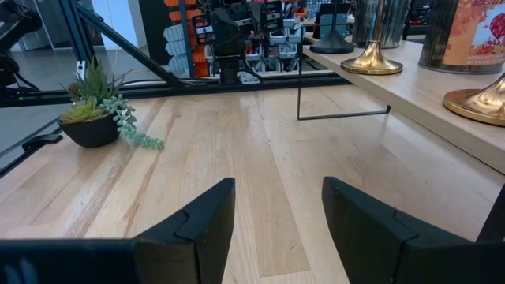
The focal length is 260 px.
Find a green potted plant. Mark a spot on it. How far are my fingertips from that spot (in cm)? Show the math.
Where the fingertips would meet: at (278, 189), depth ≈ 10.9 cm
Green potted plant: at (99, 117), depth ≈ 43.6 cm
Forward = object depth - fingertip depth = 43.6 - 10.9 = 32.7 cm
Right of the fingertips ≈ -27.6 cm
Down from the fingertips ≈ -6.6 cm
Total distance = √(forward² + right² + down²) = √(32.7² + (-27.6)² + (-6.6)²) = 43.3 cm
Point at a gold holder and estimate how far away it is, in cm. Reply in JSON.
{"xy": [477, 103], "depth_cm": 17.1}
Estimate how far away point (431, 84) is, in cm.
23.7
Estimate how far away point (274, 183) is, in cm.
35.5
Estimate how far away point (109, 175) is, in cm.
38.6
